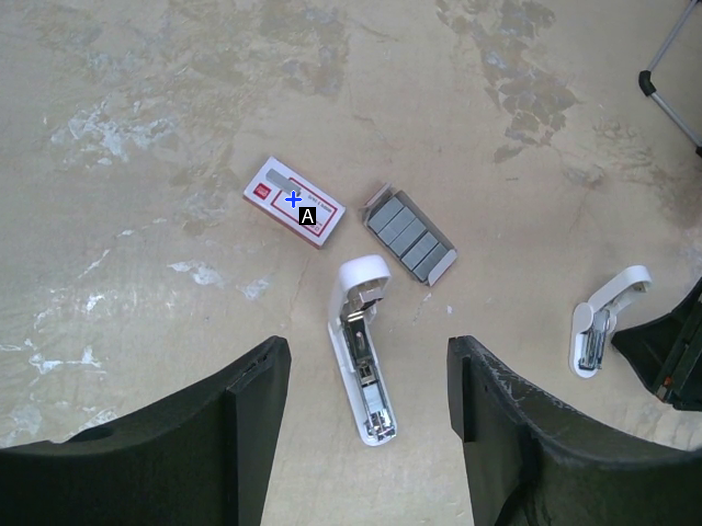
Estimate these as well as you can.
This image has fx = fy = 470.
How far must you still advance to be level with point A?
0.19 meters.

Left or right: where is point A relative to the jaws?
Left.

